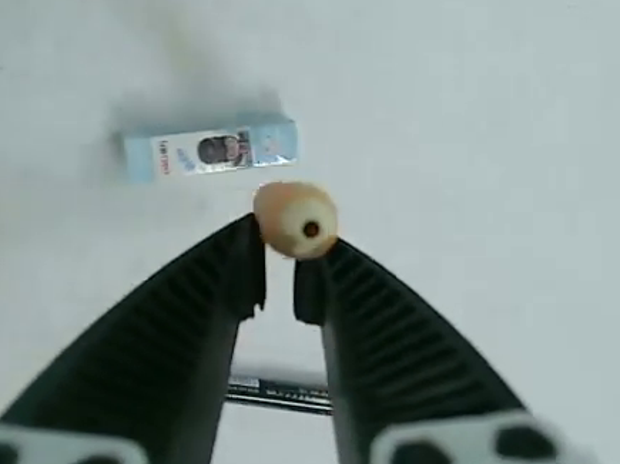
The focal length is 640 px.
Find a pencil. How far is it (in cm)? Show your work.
Position in the image: (295, 217)
Opposite edges: (257, 220), (337, 220)
Size in the image = 337 - 257 = 80 px
Real size: about 1.6 cm
Depth = focal length * real size / size in the image = 640 * 1.6 / 80 = 12.8 cm
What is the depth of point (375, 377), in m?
0.095
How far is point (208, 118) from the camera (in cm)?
24.7
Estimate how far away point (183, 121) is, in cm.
24.5
